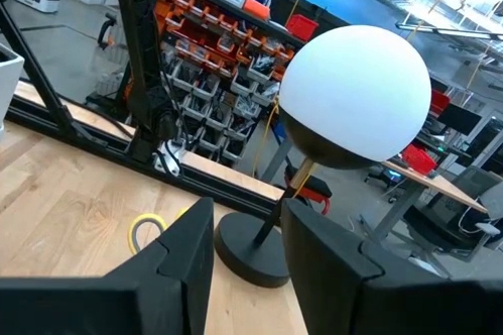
1. From the tips of the fingers, how far is it to the white lamp globe (inches)?
Roughly 13.6 in.
